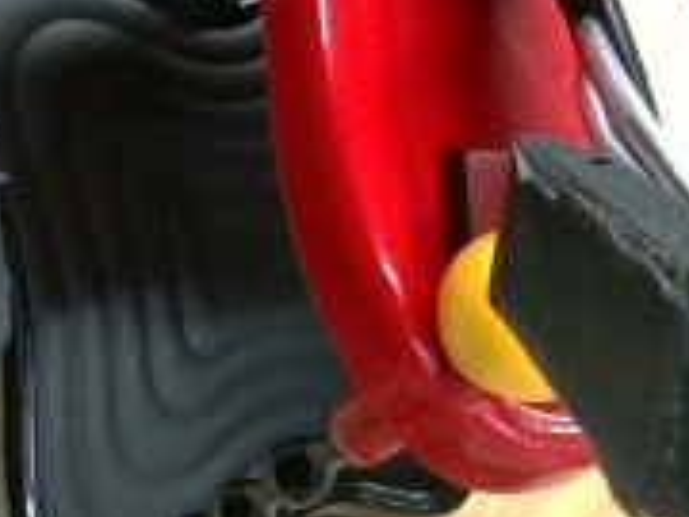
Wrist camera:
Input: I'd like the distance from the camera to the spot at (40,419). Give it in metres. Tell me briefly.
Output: The distance from the camera to the spot at (40,419) is 0.318 m.
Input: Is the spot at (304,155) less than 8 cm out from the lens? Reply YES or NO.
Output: NO
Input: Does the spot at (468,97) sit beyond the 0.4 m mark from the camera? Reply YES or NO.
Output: NO
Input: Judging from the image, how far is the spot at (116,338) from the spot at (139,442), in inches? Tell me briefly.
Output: From the spot at (116,338) to the spot at (139,442) it is 1.8 in.
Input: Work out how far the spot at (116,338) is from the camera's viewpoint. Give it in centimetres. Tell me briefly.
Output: In camera coordinates, the spot at (116,338) has a depth of 34.9 cm.
